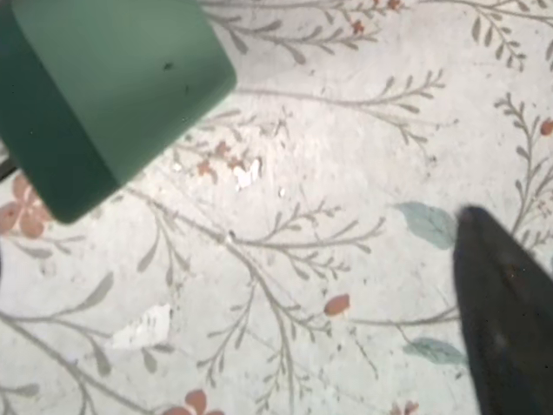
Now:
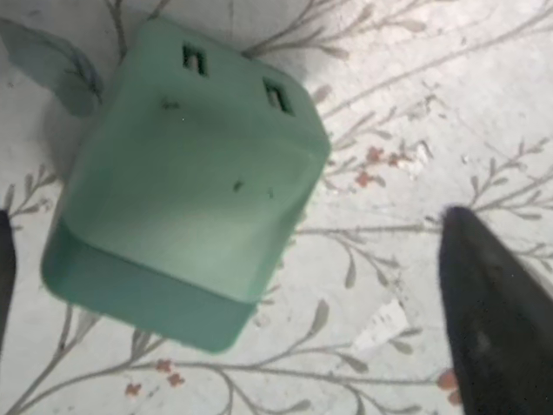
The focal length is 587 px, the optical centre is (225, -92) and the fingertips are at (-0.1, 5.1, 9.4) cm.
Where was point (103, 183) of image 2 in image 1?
out of view
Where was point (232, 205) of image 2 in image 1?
[152, 80]
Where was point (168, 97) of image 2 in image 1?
out of view
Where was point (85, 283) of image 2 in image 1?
out of view
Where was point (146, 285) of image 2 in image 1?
[42, 111]
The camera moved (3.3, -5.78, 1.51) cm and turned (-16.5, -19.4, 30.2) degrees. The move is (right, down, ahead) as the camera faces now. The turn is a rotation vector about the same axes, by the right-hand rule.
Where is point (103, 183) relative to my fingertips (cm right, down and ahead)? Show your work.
Match in image 1: out of view, so can't triangulate
Depth ≈ 10.3 cm
Right of the camera ≈ -2.2 cm
Down from the camera ≈ 4.5 cm
Offset = (right, down, depth) - fingertips = (-2.2, 4.5, 10.3) - (-0.1, 5.1, 9.4) = (-2.1, -0.6, 0.9) cm
Between the fingers? maybe
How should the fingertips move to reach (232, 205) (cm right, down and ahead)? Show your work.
Match in image 1: (152, 80)
Lens distortion: small
With the camera's turn undone = (152, 80) rotated by (16.5, 19.4, -30.2) degrees = (397, -124)
Disparity in y = -124 - 205 = -329 px
Pixels from centre = -124 - (-92) = -32 px
Depth = (focal length × move down - pixels from centre × move ahead) / disparity = (587 × (-5.78) - (-32) × 1.51) / (-329) = (-3392.86 - (-48.32)) / (-329) = -3344.54 / (-329) = 10.2 cm
Right of the camera ≈ 0.1 cm
Down from the camera ≈ 4.8 cm
Offset = (right, down, depth) - fingertips = (0.1, 4.8, 10.2) - (-0.1, 5.1, 9.4) = (0.2, -0.3, 0.8) cm
Between the fingers? maybe
